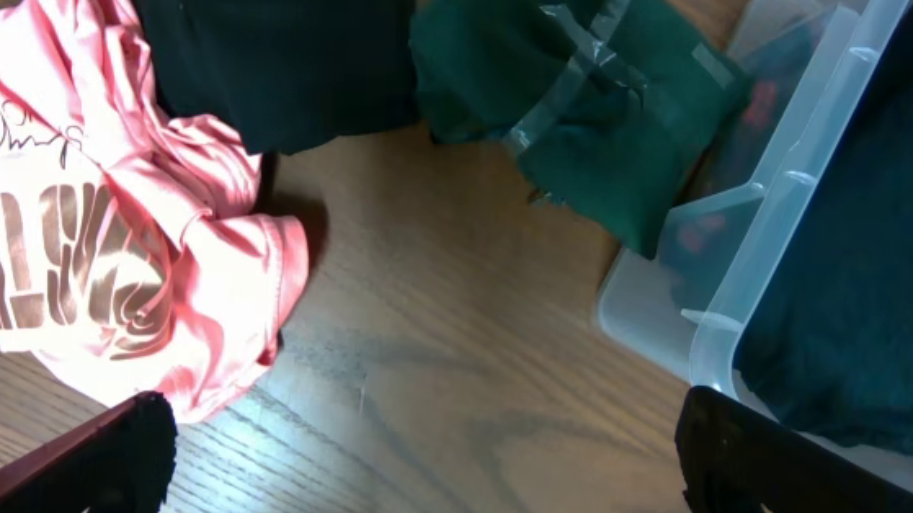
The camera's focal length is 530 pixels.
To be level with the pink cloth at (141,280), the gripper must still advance twelve centimetres.
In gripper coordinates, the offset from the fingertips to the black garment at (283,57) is six centimetres left, four centimetres up and nineteen centimetres forward.
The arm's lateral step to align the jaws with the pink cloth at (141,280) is twelve centimetres left.
